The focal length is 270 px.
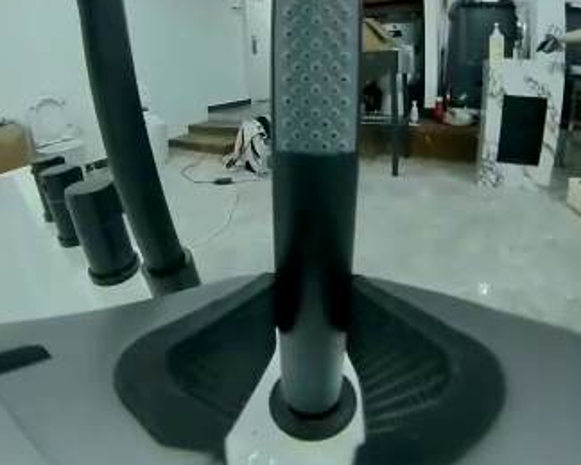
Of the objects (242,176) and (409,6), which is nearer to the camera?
(242,176)

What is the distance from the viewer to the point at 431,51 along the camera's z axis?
1.695m

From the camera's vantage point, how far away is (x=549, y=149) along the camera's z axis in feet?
3.738

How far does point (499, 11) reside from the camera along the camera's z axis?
1.212 meters

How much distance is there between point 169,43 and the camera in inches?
96.59

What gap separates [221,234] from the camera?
135.4 cm

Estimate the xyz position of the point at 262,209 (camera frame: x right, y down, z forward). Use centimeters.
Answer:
(-15.8, -12.8, 154.2)

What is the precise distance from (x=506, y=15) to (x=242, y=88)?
3477 mm

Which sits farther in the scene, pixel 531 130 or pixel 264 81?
pixel 264 81

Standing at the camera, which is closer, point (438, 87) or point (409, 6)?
point (438, 87)

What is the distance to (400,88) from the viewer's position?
192.9 cm

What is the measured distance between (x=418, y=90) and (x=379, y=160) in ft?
2.656

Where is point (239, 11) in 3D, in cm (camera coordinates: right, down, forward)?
(-82.9, -313.3, 303.7)

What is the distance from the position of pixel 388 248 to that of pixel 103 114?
116.2cm

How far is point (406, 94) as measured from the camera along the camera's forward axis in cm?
184.4

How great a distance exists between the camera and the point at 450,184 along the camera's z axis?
154.8 cm

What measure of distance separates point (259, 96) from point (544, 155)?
3.906 metres
